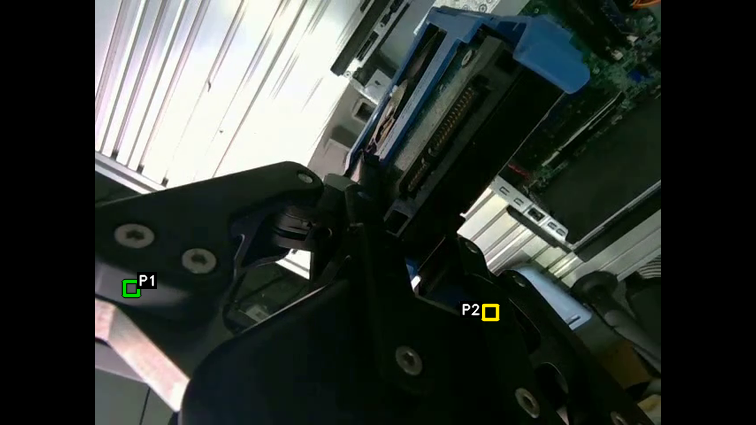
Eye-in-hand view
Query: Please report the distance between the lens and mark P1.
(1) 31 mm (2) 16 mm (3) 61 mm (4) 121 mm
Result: 3
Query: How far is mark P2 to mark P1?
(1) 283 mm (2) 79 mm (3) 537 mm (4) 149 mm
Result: 2
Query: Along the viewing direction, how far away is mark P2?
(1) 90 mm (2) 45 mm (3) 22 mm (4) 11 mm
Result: 1
